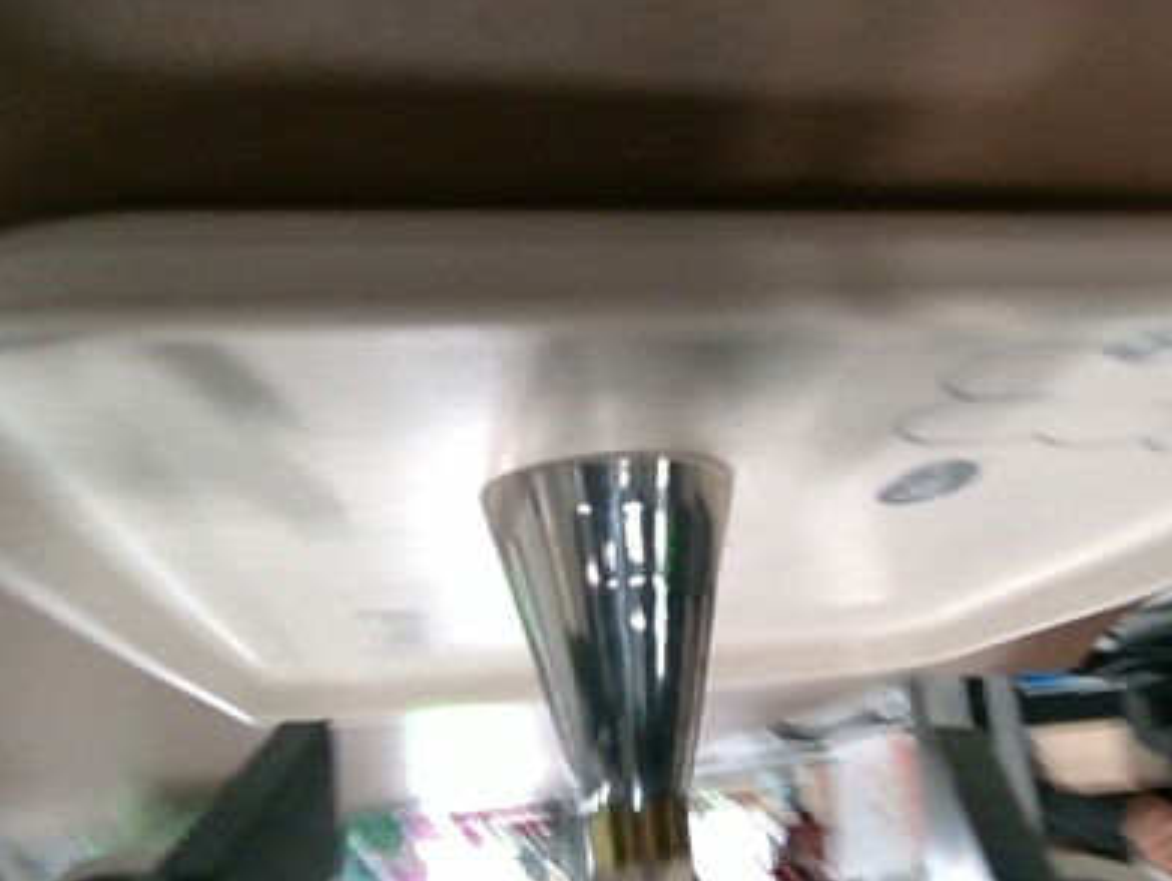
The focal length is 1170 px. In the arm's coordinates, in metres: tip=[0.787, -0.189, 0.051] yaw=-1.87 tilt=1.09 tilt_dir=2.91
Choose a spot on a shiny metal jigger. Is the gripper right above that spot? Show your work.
Shiny metal jigger: pixel (611, 536)
Where the gripper would land: (630, 808)
Offset right in the image: about 0.003 m
Offset up in the image: about 0.011 m
Image right, in the arm's axes = (cos(yaw), sin(yaw)) = (cos(-1.87), sin(-1.87)) = (-0.295, -0.956)
Image up, in the arm's axes = (-sin(yaw), cos(yaw)) = (0.956, -0.295)
Move = offset right * image right + offset up * image up = 0.003 * (-0.295, -0.956) + 0.011 * (0.956, -0.295) = (0.010, -0.006) m
Target = tip + move = (0.787, -0.189) + (0.010, -0.006) = (0.797, -0.195) m
Length of the move = sqrt(0.010^2 + (-0.006)^2) = 0.012 m
Lined up (within 0.02 m)? 0.012 < 0.02, so yes
